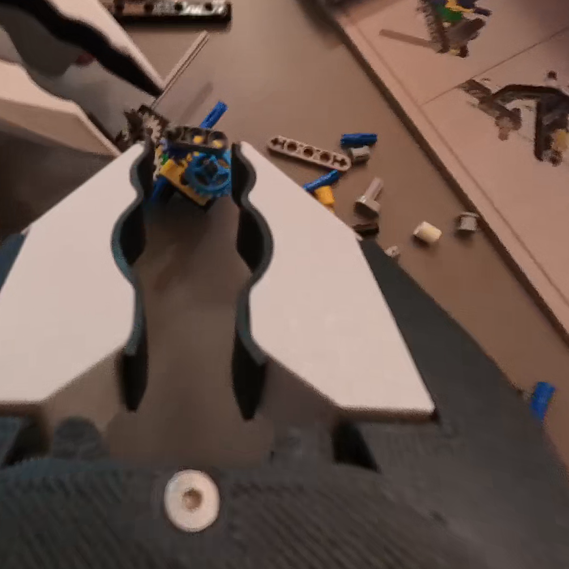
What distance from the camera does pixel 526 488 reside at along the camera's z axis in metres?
0.068

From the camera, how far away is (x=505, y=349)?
217 mm

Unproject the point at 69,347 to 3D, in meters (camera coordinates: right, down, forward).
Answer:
(-0.034, 0.009, 0.069)

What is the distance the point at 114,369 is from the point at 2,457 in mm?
18

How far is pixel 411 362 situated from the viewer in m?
0.078

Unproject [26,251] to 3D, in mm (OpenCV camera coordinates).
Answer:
(-50, -6, 82)

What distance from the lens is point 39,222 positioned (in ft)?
0.288

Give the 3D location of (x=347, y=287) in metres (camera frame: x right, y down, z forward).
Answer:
(0.010, -0.001, 0.088)

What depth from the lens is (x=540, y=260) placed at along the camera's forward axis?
0.709 ft

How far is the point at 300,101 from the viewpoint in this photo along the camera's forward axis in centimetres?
21.7

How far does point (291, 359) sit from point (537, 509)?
0.032 metres

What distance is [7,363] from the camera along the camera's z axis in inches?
2.59

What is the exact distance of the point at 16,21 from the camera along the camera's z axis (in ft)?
0.525

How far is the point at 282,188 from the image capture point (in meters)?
0.108
